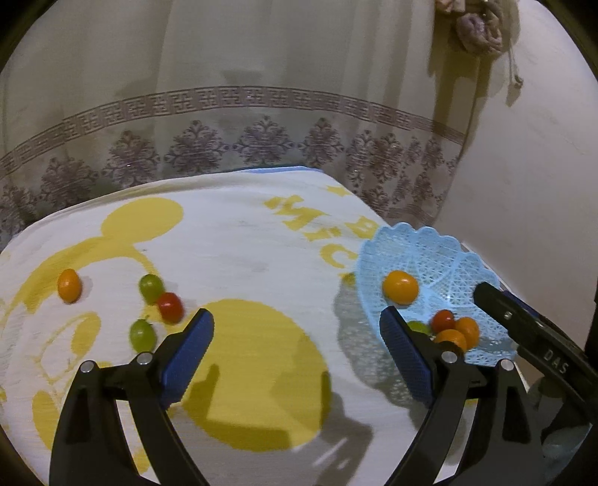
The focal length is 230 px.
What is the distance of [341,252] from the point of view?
0.978 feet

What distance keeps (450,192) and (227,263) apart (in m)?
0.96

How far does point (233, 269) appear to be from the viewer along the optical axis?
0.26 m

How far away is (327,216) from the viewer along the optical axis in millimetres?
341

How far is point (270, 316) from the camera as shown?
0.720ft

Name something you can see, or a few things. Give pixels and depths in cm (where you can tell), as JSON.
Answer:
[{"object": "patterned curtain", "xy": [239, 142], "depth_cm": 48.0}, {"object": "small orange fruit", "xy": [69, 285]}, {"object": "light blue lattice basket", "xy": [437, 247], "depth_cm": 27.0}, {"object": "cloth-covered table", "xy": [232, 247], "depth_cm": 28.4}, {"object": "red tomato", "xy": [170, 307], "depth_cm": 18.8}]

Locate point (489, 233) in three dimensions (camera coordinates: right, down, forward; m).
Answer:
(0.780, -0.050, 0.683)

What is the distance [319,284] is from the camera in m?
0.26

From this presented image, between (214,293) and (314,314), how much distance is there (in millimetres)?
108

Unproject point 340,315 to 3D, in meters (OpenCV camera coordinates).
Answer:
(0.046, 0.071, 0.225)

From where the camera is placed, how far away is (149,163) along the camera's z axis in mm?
404

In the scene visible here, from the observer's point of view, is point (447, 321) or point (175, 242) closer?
point (447, 321)

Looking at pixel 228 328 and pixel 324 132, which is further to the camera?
pixel 324 132

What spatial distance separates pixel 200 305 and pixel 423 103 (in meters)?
0.88

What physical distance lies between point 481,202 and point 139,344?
106.8 centimetres

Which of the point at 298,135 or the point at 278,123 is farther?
the point at 298,135

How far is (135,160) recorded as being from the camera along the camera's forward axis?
381 mm

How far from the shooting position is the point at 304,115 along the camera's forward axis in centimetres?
48.6
